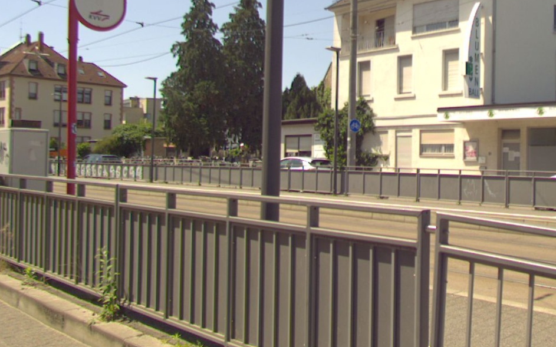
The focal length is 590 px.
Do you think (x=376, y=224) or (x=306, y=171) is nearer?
(x=376, y=224)

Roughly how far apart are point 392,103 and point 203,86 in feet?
76.8

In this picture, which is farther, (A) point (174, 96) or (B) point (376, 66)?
(A) point (174, 96)

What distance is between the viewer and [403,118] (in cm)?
3038

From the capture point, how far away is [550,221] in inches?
410

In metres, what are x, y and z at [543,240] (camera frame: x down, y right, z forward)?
(1.22, 4.90, 10.37)

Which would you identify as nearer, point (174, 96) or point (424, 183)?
point (424, 183)

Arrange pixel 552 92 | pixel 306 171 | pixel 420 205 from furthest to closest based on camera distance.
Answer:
pixel 552 92 > pixel 306 171 > pixel 420 205

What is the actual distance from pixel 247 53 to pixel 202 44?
13.6ft

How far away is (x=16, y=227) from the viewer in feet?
20.8

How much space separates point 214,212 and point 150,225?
3.43 meters

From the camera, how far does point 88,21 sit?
6036 mm

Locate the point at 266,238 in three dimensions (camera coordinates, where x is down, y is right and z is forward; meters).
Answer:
(1.16, -0.17, 11.08)

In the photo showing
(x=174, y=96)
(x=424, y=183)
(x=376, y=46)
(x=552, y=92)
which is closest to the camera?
(x=424, y=183)

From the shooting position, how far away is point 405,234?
1128 cm

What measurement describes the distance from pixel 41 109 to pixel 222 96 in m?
41.3

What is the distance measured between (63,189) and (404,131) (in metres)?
26.2

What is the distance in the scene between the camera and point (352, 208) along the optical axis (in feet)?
47.5

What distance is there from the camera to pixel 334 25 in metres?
34.6

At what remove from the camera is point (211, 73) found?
172ft

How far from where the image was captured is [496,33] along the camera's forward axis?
86.7 ft

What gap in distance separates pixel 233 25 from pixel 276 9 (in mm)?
53672

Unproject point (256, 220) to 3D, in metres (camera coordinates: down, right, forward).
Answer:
(1.08, -0.48, 14.57)
